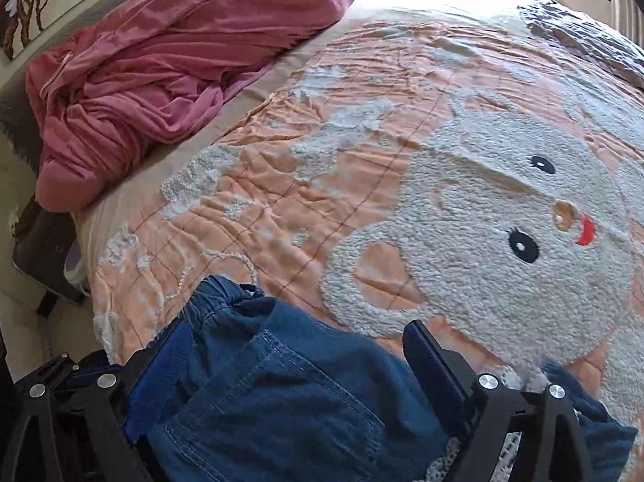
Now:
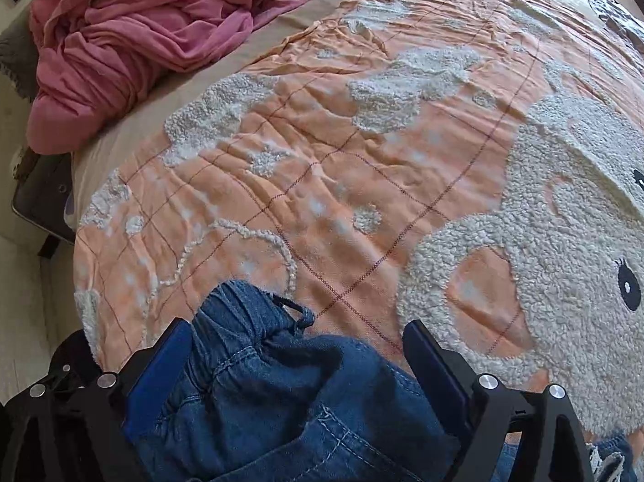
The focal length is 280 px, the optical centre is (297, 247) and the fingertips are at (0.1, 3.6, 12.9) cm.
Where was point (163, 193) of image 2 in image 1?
[164, 238]
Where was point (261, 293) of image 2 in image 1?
[232, 283]
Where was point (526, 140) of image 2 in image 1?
[418, 163]
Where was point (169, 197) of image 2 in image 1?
[169, 240]
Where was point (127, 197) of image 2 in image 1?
[135, 243]
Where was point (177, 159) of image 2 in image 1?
[172, 214]
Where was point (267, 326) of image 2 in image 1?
[235, 295]
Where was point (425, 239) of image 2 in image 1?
[337, 243]
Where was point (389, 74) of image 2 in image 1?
[320, 135]
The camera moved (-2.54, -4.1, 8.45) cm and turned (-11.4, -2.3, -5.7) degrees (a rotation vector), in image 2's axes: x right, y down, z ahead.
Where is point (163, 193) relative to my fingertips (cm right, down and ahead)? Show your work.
Match in image 1: (164, 238)
Lens distortion: too large to triangulate
Depth ≈ 22.7 cm
Right of the camera ≈ -11.9 cm
Down from the camera ≈ -4.8 cm
Offset = (right, down, depth) - fingertips = (-11.9, -4.8, 22.7) - (0.1, 3.6, 12.9) = (-12.0, -8.4, 9.8) cm
Between the fingers? no
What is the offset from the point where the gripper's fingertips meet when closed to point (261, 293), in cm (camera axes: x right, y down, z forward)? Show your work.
Match in image 1: (232, 283)
Lens distortion: small
Without the rotation = (232, 283) rotated by (11.4, 2.3, 5.7) degrees = (244, 221)
Disparity in y = 221 - 293 = -72 px
Pixels from centre = 221 - 247 = -26 px
Depth = (focal length * move down - pixels from centre * move ahead) / disparity = (280 * (-4.1) - (-26) * 8.45) / (-72) = (-1148 - (-219.7)) / (-72) = -928.3 / (-72) = 12.9 cm
Right of the camera = (x - centre x) * depth / focal length = (261 - 297) * 12.9 / 280 = -1.7 cm
Down from the camera = (y - centre y) * depth / focal length = (293 - 247) * 12.9 / 280 = 2.1 cm
Offset = (right, down, depth) - fingertips = (-1.7, 2.1, 12.9) - (0.1, 3.6, 12.9) = (-1.8, -1.5, 0.0) cm
Between the fingers? maybe
